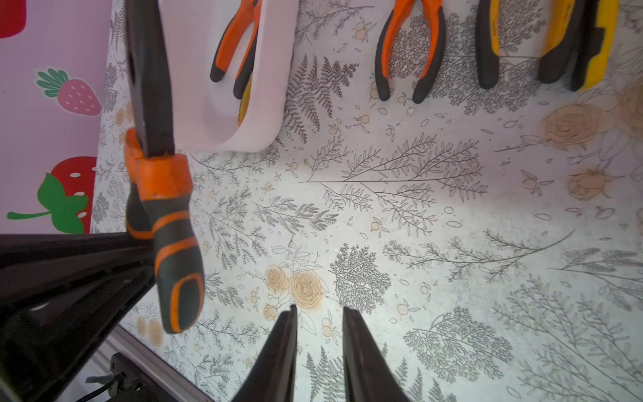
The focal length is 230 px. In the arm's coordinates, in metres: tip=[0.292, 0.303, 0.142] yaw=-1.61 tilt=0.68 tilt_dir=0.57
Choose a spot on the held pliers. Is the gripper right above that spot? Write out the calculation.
Held pliers: pixel (167, 216)
Spot straight below the gripper: (375, 264)
Error right in the picture: about -0.054 m
Error up in the picture: about 0.042 m
Picture right, in the arm's axes = (cos(yaw), sin(yaw)) = (cos(-1.61), sin(-1.61)) = (-0.039, -0.999)
Picture up, in the arm's axes = (-sin(yaw), cos(yaw)) = (0.999, -0.039)
Move = error right * picture right + error up * picture up = -0.054 * (-0.039, -0.999) + 0.042 * (0.999, -0.039) = (0.044, 0.052) m
New position = tip + move = (0.292, 0.303) + (0.044, 0.052) = (0.336, 0.355) m
Length of the move = sqrt(0.044^2 + 0.052^2) = 0.068 m
Lined up (within 0.02 m)? 0.068 >= 0.02, so no
